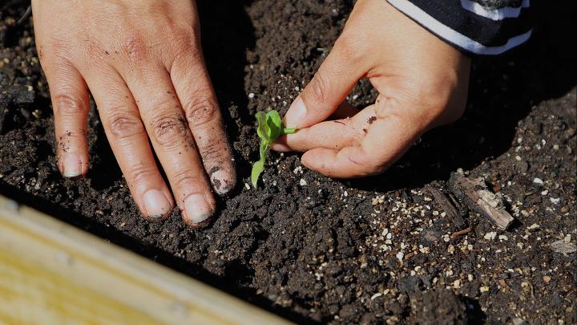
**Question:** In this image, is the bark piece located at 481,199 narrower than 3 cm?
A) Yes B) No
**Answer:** A) Yes

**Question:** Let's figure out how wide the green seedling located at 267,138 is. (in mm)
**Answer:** 19 mm

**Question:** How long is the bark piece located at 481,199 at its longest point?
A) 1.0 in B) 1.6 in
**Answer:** B) 1.6 in

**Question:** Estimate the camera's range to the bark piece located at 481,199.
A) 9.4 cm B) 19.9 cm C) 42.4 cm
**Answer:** C) 42.4 cm

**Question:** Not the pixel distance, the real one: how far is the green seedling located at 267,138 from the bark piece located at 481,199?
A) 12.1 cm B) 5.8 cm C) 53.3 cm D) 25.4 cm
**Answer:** A) 12.1 cm

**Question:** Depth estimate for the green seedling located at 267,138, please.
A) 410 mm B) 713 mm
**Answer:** A) 410 mm

